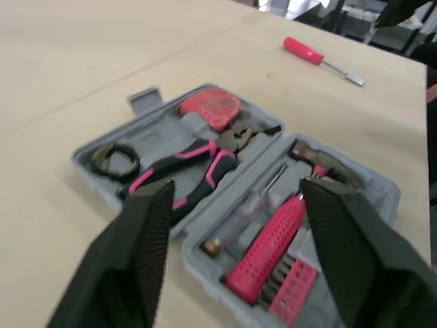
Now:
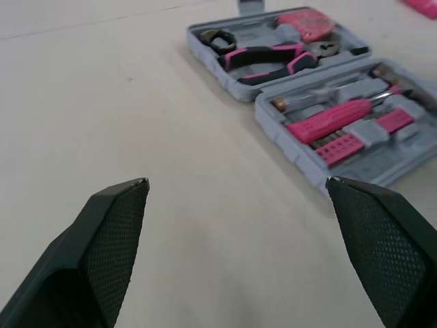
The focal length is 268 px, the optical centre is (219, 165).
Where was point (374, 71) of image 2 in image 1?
[293, 151]
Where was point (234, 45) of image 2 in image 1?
[137, 163]
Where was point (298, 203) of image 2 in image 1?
out of view
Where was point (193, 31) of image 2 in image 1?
[81, 157]
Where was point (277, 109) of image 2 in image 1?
[210, 256]
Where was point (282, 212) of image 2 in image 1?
out of view
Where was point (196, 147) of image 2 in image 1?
out of view
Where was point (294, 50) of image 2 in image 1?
[208, 152]
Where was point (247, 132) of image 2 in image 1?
[181, 296]
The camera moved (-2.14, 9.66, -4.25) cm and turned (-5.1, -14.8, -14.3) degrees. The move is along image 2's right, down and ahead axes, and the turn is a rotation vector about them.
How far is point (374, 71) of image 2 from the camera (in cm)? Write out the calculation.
In image 1: (293, 151)
Lens distortion: small
Corrected for the turn = (293, 151) rotated by (5.1, 14.8, 14.3) degrees = (380, 154)
Shift in y = 154 - 71 = 83 px
Pixels from centre = 154 - 165 = -11 px
Depth = (focal length * move down - pixels from centre * move ahead) / shift = (268 * 9.66 - (-11) * (-4.25)) / 83 = (2588.88 - 46.75) / 83 = 2542.13 / 83 = 30.6 cm
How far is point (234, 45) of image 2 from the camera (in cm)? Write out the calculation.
In image 1: (137, 163)
Lens distortion: small
Corrected for the turn = (137, 163) rotated by (5.1, 14.8, 14.3) degrees = (213, 129)
Shift in y = 129 - 45 = 84 px
Pixels from centre = 129 - 165 = -36 px
Depth = (focal length * move down - pixels from centre * move ahead) / shift = (268 * 9.66 - (-36) * (-4.25)) / 84 = (2588.88 - 153) / 84 = 2435.88 / 84 = 29.0 cm
